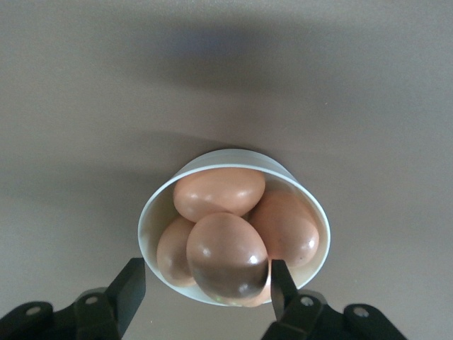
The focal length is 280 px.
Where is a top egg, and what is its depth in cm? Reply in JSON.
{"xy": [226, 255], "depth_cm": 13.2}
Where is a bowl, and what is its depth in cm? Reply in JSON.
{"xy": [153, 212], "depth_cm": 17.3}
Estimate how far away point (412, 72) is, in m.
0.159
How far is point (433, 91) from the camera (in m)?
0.164
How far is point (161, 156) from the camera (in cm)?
19.1
